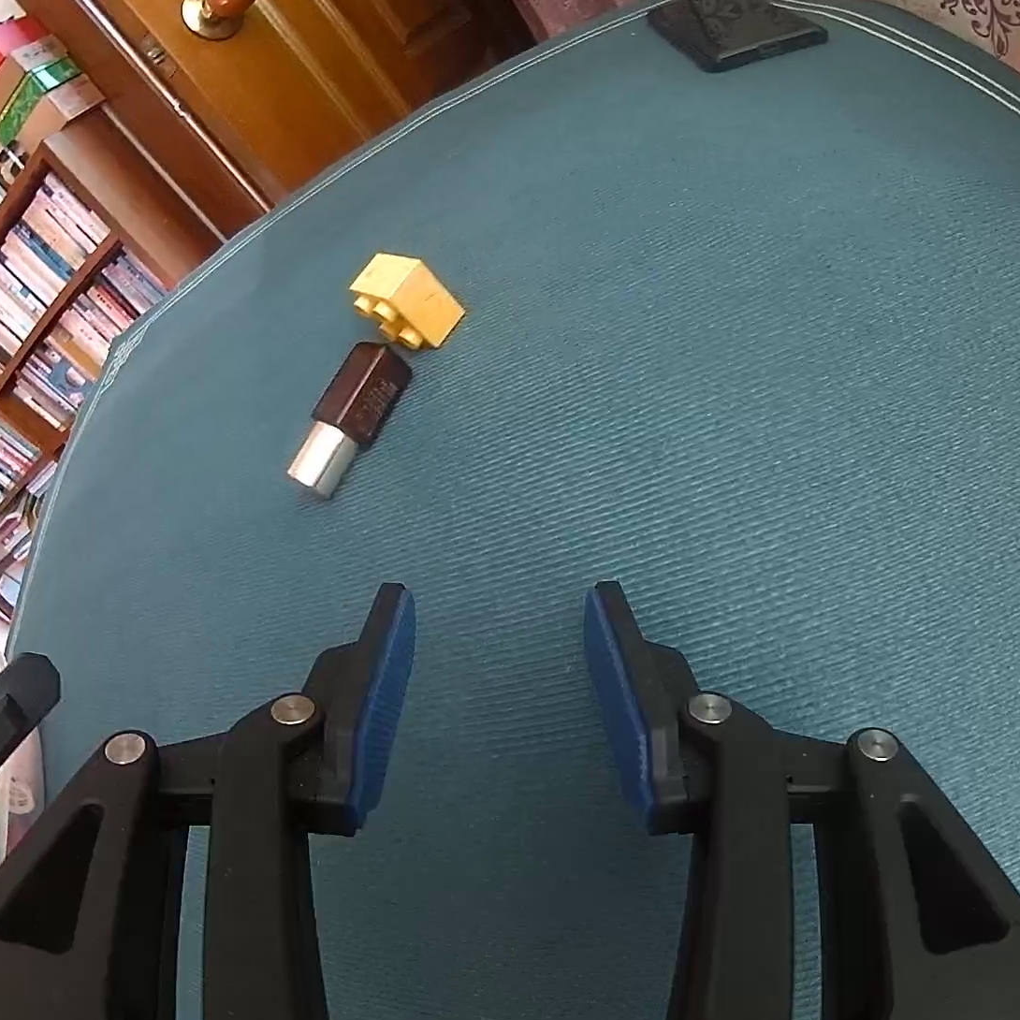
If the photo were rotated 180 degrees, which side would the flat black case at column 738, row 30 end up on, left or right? left
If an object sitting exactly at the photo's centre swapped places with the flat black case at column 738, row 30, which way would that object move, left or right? right
